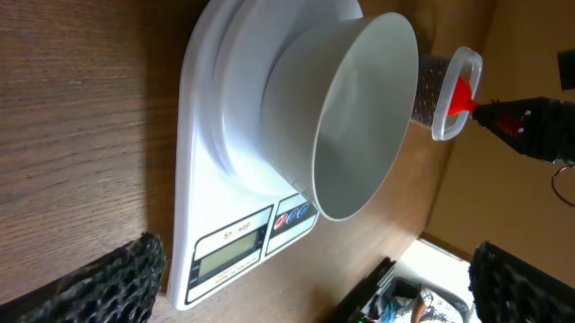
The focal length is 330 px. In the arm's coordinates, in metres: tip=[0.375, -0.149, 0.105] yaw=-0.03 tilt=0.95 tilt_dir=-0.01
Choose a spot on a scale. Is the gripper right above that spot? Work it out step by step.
Scale: at (245, 215)
Where the gripper would land: (119, 146)
Offset right in the picture ≈ 0.056 m
Offset up in the picture ≈ -0.068 m
Picture right, in the arm's axes = (cos(yaw), sin(yaw)) = (cos(-0.03), sin(-0.03)) = (1.000, -0.030)
Picture up, in the arm's axes = (-sin(yaw), cos(yaw)) = (0.030, 1.000)
Move = offset right × picture right + offset up × picture up = 0.056 × (1.000, -0.030) + (-0.068) × (0.030, 1.000) = (0.054, -0.070) m
New position = tip + move = (0.375, -0.149) + (0.054, -0.070) = (0.429, -0.219) m
Distance to move = √(0.054² + (-0.070)²) = 0.088 m
Lined up (within 0.02 m)? 0.088 ≥ 0.02, so no
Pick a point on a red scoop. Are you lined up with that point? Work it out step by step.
Red scoop: at (461, 105)
Where the gripper would land: (119, 146)
Offset right in the picture ≈ 0.389 m
Offset up in the picture ≈ -0.068 m (as if seen from straight overhead; perspective puts the point's pixel above the landing spot)
Picture right, in the arm's axes = (cos(yaw), sin(yaw)) = (cos(-0.03), sin(-0.03)) = (1.000, -0.030)
Picture up, in the arm's axes = (-sin(yaw), cos(yaw)) = (0.030, 1.000)
Move = offset right × picture right + offset up × picture up = 0.389 × (1.000, -0.030) + (-0.068) × (0.030, 1.000) = (0.387, -0.080) m
New position = tip + move = (0.375, -0.149) + (0.387, -0.080) = (0.762, -0.229) m
Distance to move = √(0.387² + (-0.080)²) = 0.395 m
Lined up (within 0.02 m)? 0.395 ≥ 0.02, so no
